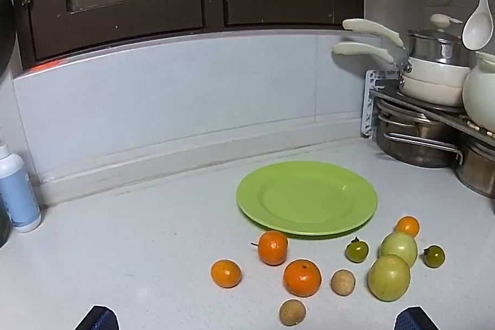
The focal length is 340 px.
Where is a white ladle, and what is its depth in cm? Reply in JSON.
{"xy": [479, 26], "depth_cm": 47.9}
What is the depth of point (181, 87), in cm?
58.1
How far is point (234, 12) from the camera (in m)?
0.602
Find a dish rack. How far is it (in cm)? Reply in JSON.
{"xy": [380, 83], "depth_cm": 70.0}
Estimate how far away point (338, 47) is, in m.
0.628
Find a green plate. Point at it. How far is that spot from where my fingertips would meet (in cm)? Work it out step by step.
Where the fingertips would meet: pixel (256, 299), depth ~ 13.1 cm
Green plate: pixel (310, 199), depth ~ 54.1 cm
Forward = object depth - fingertip depth = 54.1 - 13.1 = 41.0 cm
Right of the fingertips ~ 8.7 cm
Down from the fingertips ~ -5.6 cm
Straight-line distance = sqrt(forward**2 + right**2 + down**2) = sqrt(41.0**2 + 8.7**2 + (-5.6)**2) = 42.3 cm
